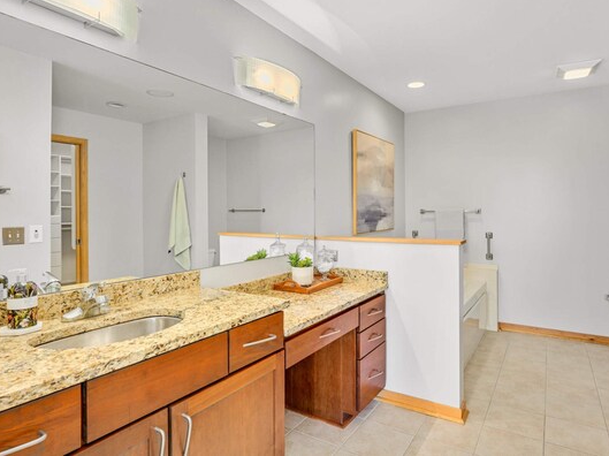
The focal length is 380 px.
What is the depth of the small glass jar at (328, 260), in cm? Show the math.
Edges: (325, 245), (325, 278)
Actual span ≈ 22.6 cm
Span in the image = 278 - 245 = 33 px
Depth = focal length · actual span / span in the image = 380 · 22.6 / 33 = 260.2 cm
